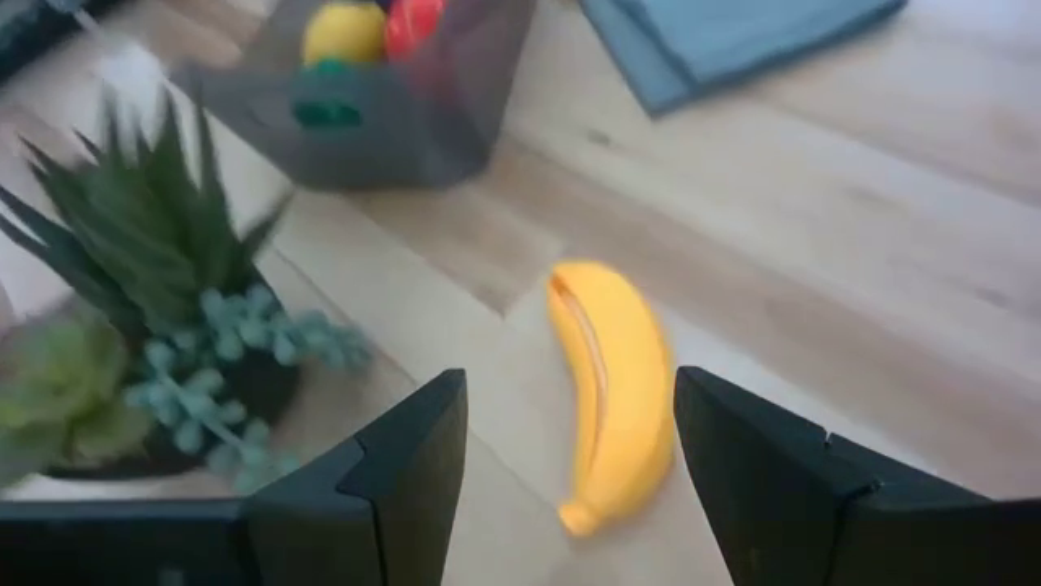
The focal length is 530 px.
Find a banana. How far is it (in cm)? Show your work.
Location: (609, 331)
Edge pixels: (606, 267), (619, 519)
Apparent size = sqrt((619 - 606)^2 + (519 - 267)^2) = 252 px
Actual size: about 8.7 cm
Depth = focal length * actual size / apparent size = 530 * 8.7 / 252 = 18.3 cm
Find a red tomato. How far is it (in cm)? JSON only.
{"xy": [399, 39], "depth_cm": 26.3}
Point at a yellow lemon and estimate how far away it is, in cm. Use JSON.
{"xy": [345, 26], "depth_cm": 29.7}
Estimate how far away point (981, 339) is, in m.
0.177
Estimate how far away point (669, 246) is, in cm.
22.5
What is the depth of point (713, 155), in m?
0.241
